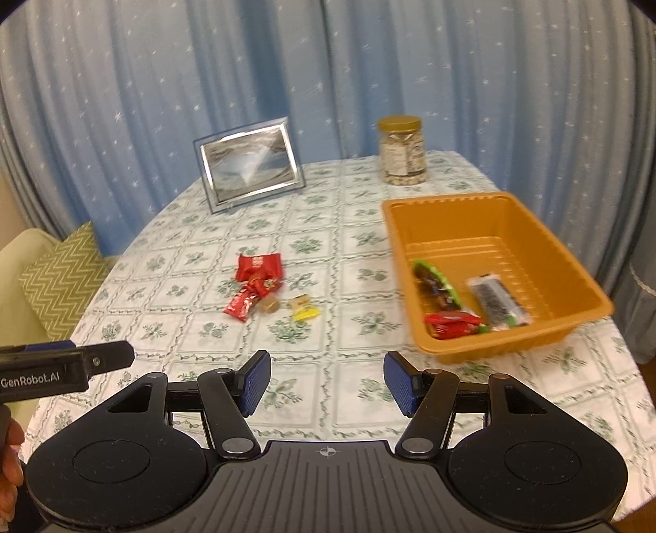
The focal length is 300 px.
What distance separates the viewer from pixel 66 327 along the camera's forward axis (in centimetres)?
78.3

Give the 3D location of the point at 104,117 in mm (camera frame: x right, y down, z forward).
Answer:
(-762, -571, 724)

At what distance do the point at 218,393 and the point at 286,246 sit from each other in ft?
1.408

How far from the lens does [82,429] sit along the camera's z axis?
0.049 metres

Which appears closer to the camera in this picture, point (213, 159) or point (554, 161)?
point (213, 159)

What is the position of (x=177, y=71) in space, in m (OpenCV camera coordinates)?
(-0.451, -0.638, 0.678)

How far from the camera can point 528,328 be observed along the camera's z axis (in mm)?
220

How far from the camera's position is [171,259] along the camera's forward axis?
1.736ft

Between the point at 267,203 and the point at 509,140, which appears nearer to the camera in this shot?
the point at 267,203

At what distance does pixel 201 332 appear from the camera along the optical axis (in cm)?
37.3

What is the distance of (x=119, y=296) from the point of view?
1.550 ft

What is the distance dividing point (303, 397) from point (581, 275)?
12.69 inches

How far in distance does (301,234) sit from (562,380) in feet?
1.439

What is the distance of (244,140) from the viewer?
601 mm

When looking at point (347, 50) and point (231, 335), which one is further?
point (347, 50)

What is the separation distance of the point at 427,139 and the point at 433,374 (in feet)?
2.837

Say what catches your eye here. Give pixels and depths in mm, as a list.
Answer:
- table (185, 287): 457 mm

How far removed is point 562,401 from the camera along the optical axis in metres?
0.213
